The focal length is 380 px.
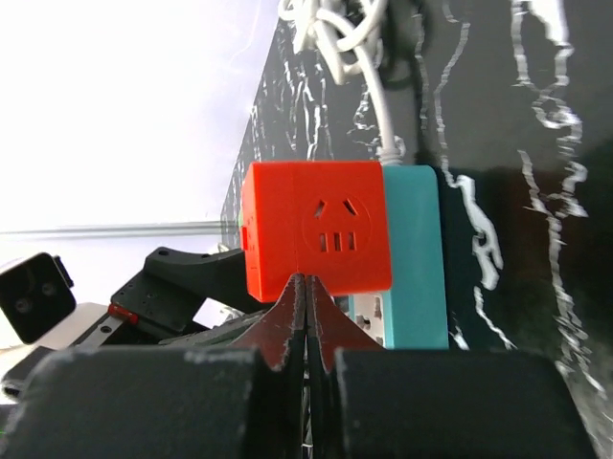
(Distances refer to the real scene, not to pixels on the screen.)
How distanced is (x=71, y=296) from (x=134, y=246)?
84.9 cm

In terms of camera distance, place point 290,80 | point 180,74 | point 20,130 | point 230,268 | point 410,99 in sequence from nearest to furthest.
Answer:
point 410,99 < point 230,268 < point 290,80 < point 180,74 < point 20,130

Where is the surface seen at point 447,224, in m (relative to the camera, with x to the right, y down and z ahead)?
(0.067, -0.005, 0.183)

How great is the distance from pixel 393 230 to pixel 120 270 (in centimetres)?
98.2

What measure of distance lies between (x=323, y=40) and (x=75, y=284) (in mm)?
962

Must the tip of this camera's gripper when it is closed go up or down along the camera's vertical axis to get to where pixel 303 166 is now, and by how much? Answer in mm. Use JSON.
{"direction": "up", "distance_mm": 47}

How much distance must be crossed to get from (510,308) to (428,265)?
0.135ft

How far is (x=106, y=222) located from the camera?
3.247 feet

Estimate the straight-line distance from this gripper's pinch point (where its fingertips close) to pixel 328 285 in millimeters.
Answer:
11

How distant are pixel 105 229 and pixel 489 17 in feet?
3.43

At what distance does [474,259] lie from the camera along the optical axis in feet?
0.55

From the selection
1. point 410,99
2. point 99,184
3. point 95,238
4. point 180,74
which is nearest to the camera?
point 410,99

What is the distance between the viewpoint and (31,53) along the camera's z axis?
449 millimetres

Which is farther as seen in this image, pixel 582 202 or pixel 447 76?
pixel 447 76

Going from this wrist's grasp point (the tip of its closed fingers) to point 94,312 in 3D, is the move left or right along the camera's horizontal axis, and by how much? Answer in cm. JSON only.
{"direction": "left", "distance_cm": 13.3}

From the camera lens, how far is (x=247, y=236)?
0.582 feet

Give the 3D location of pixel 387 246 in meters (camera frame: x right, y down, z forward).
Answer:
(0.033, 0.005, 0.161)

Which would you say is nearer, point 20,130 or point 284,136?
point 284,136

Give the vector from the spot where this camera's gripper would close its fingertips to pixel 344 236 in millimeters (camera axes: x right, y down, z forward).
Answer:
(16, -18, 8)

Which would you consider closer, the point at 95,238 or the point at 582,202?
the point at 582,202

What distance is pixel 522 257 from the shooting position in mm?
144

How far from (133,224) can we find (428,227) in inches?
39.44

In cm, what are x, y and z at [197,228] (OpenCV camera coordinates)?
(-32.3, -1.6, 107.7)

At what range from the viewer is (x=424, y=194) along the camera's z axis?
18.3 cm

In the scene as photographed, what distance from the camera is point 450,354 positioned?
34 millimetres

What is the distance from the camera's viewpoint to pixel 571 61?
0.12 metres

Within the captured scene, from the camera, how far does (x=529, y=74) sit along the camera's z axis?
5.46 inches
